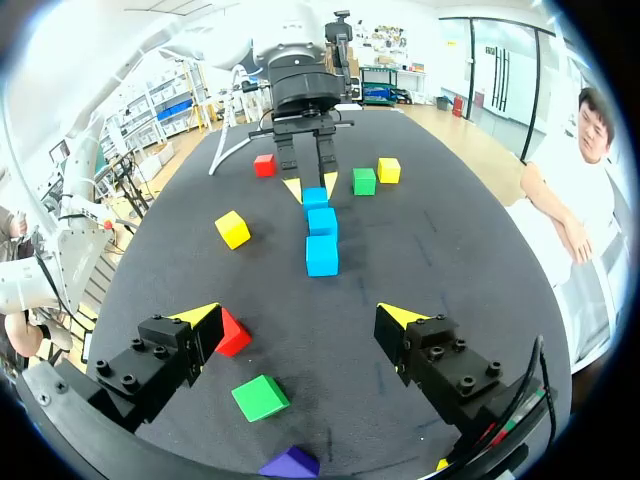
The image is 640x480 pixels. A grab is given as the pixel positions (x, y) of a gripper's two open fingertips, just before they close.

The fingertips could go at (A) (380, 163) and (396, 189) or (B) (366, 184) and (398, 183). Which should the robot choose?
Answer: A

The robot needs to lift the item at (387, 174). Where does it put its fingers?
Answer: [[372, 174], [402, 175]]

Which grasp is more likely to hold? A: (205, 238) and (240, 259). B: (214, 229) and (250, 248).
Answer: B

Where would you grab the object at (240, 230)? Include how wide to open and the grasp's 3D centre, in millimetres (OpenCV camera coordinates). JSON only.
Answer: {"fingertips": [[217, 246], [251, 224]], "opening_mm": 53, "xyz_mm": [-92, 3, 261]}

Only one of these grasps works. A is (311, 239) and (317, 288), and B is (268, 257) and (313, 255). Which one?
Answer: A

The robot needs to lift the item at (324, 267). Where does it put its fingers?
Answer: [[299, 262], [346, 259]]

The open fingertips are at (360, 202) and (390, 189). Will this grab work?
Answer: No

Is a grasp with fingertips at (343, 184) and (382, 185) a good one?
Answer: Yes

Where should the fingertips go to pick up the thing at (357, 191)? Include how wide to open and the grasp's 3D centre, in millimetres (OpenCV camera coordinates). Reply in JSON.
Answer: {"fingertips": [[346, 186], [380, 185]], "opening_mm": 52, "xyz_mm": [85, -69, 301]}

